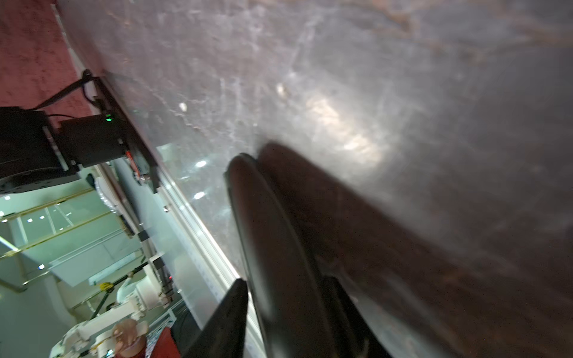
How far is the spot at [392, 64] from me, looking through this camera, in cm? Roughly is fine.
6
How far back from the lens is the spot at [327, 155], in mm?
80
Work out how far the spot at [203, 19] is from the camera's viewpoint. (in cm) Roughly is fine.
10
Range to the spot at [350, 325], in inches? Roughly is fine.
3
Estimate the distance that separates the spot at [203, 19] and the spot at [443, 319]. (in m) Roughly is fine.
0.16
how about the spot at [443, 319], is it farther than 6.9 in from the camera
No.
